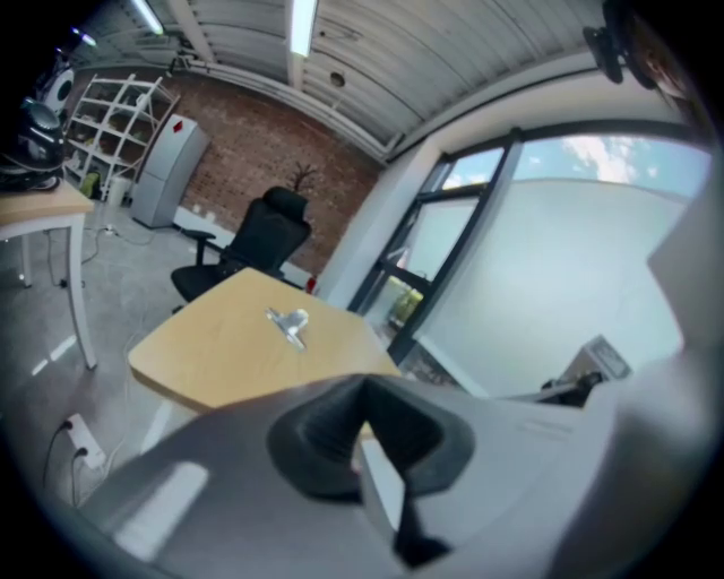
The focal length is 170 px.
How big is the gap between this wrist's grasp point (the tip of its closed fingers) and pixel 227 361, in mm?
292

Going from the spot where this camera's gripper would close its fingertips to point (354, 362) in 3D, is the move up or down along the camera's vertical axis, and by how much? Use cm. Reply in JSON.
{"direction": "down", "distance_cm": 15.9}

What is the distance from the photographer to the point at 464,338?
834mm

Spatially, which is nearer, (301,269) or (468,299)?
(468,299)

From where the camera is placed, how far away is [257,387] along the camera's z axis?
0.238 metres

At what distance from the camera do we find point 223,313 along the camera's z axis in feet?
1.108

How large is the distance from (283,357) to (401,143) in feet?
9.778

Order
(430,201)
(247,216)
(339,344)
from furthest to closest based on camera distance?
(430,201)
(247,216)
(339,344)

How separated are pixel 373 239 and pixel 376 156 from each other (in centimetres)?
177.8

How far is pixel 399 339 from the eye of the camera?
3.487 feet

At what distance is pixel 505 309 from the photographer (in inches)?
27.85

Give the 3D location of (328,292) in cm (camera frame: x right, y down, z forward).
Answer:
(-40.0, 2.1, 192.9)

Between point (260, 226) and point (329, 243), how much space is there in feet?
5.752

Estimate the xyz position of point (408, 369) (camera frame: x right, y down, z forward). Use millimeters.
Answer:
(316, 551, 1109)

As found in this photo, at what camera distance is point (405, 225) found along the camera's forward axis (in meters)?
1.751

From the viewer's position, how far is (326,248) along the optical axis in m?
2.797

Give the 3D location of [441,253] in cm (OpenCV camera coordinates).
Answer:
(63.7, -29.9, 130.5)

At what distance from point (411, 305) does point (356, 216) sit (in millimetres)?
1843

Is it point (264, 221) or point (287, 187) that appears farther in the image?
point (287, 187)

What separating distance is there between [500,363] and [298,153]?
10.954 ft

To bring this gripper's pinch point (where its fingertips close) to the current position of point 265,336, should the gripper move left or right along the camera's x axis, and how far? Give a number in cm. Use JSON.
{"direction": "left", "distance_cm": 24.1}

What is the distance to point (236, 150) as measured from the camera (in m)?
1.815

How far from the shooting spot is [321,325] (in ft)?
1.910

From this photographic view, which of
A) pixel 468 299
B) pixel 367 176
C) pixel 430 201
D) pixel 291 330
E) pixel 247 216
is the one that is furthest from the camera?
pixel 367 176

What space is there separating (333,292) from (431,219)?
4.214 ft

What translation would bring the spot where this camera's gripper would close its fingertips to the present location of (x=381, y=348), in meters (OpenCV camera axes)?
(0.065, 0.183, 0.556)
